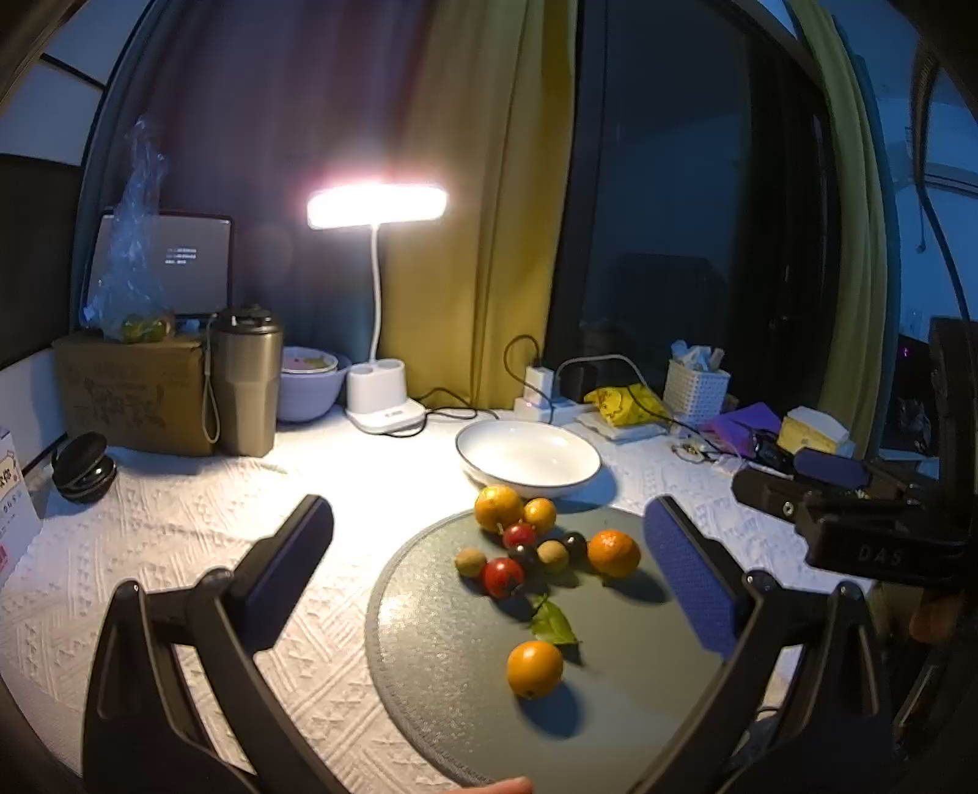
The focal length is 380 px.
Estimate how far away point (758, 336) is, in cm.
99.1
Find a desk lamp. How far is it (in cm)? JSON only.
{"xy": [378, 404], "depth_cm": 52.7}
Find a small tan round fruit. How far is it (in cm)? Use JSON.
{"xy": [551, 553], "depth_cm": 27.4}
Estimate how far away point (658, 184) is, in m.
0.68
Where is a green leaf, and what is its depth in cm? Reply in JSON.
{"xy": [548, 624], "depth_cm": 22.3}
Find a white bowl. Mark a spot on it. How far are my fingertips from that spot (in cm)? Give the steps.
Where the fingertips would meet: at (485, 492), depth: about 13.1 cm
White bowl: at (535, 458), depth: about 47.4 cm
Ahead = object depth - fingertip depth = 47.4 - 13.1 = 34.3 cm
Right of the fingertips: about 6.3 cm
Down from the fingertips: about 4.8 cm
Total distance = sqrt(ahead^2 + right^2 + down^2) = sqrt(34.3^2 + 6.3^2 + 4.8^2) = 35.2 cm
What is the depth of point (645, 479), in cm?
45.4
